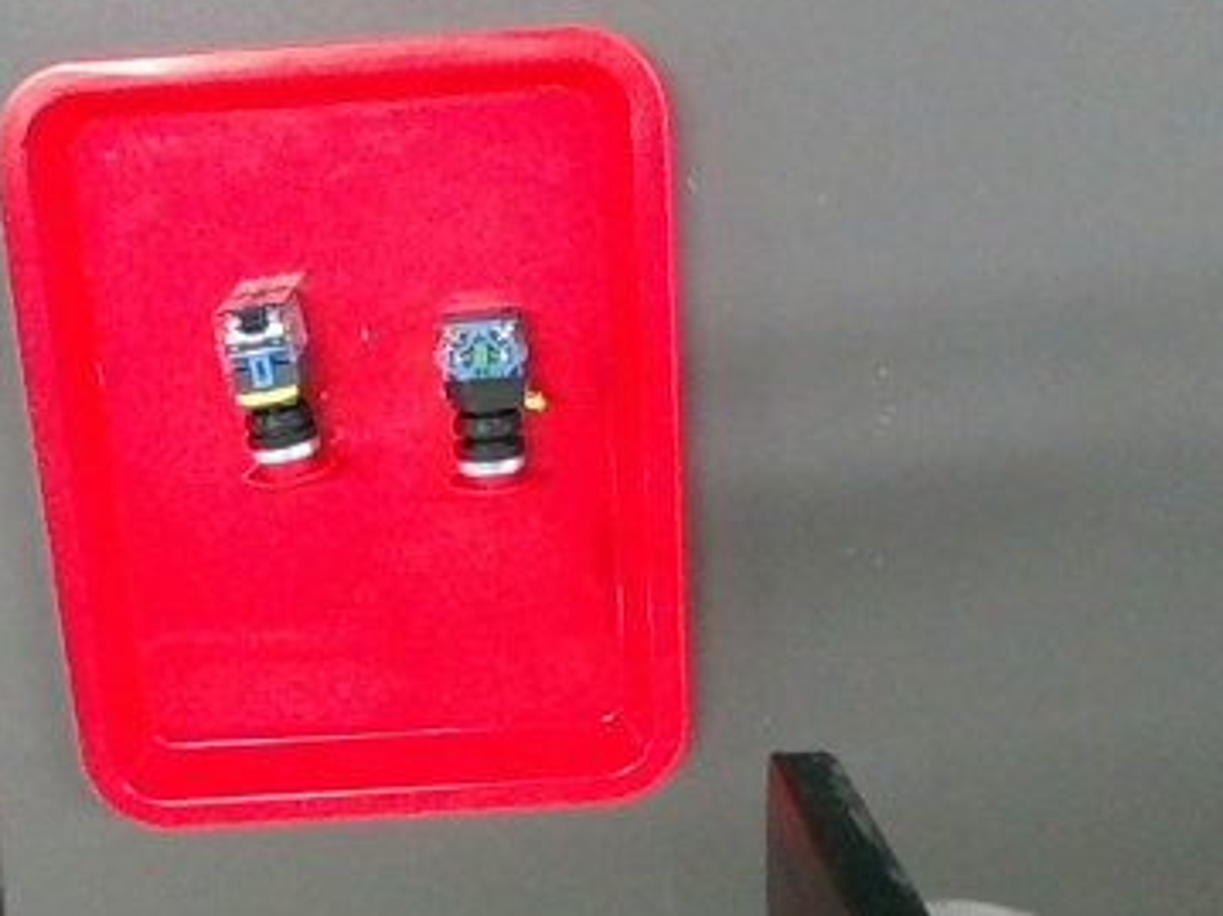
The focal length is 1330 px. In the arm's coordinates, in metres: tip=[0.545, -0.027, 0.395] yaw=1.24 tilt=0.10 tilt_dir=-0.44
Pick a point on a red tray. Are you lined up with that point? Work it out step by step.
Red tray: pixel (349, 638)
Where the gripper would land: (455, 321)
Offset right in the picture ≈ -0.051 m
Offset up in the picture ≈ -0.148 m
Picture right, in the arm's axes = (cos(yaw), sin(yaw)) = (cos(1.24), sin(1.24)) = (0.325, 0.946)
Picture up, in the arm's axes = (-sin(yaw), cos(yaw)) = (-0.946, 0.325)
Move = offset right * picture right + offset up * picture up = -0.051 * (0.325, 0.946) + (-0.148) * (-0.946, 0.325) = (0.123, -0.096) m
New position = tip + move = (0.545, -0.027) + (0.123, -0.096) = (0.668, -0.123) m
Distance to move = sqrt(0.123^2 + (-0.096)^2) = 0.156 m
Lined up (within 0.02 m)? 0.156 >= 0.02, so no
